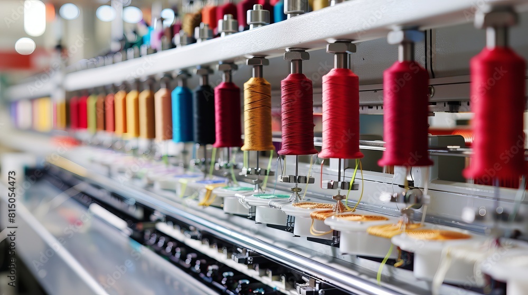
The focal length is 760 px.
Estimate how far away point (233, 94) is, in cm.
114.4
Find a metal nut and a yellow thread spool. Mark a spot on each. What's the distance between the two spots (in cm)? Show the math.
Metal nut: pixel (496, 18), depth ≈ 68.7 cm
Yellow thread spool: pixel (257, 115), depth ≈ 103.8 cm
Gap across the image ≈ 23.1 cm
Depth gap = 103.8 - 68.7 = 35.1 cm
Total distance = √(gap across the image² + depth gap²) = √(23.1² + 35.1²) = 42.0 cm
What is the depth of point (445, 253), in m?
0.738
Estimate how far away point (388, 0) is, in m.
0.800
